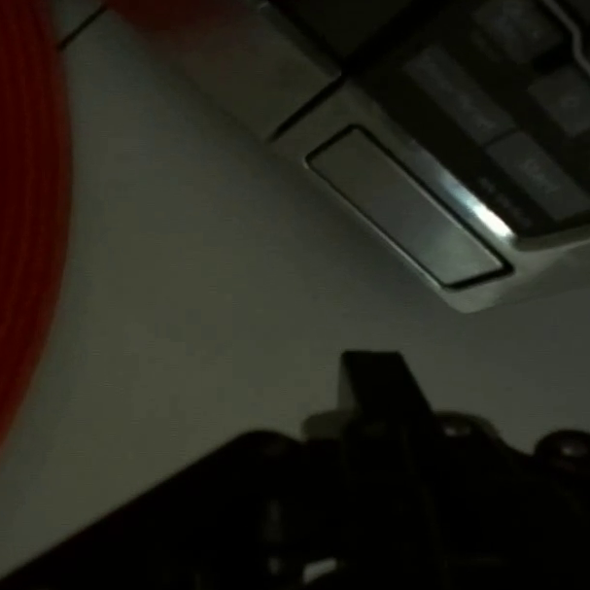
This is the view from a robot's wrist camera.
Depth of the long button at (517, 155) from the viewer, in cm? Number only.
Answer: 17.4
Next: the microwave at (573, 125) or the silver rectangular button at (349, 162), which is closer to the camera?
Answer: microwave
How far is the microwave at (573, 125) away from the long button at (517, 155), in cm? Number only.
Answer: 1.7
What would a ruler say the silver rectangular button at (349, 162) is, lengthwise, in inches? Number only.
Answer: 2.4
